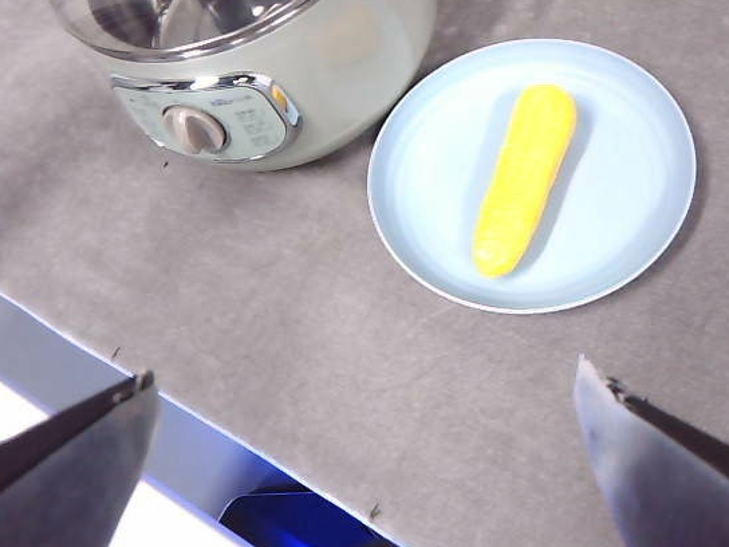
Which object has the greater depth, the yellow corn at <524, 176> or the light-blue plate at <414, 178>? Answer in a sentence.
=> The light-blue plate is deeper.
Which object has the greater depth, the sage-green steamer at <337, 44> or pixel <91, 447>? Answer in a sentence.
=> The sage-green steamer at <337, 44> is deeper.
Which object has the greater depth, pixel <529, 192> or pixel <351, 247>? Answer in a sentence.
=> Pixel <351, 247> is deeper.
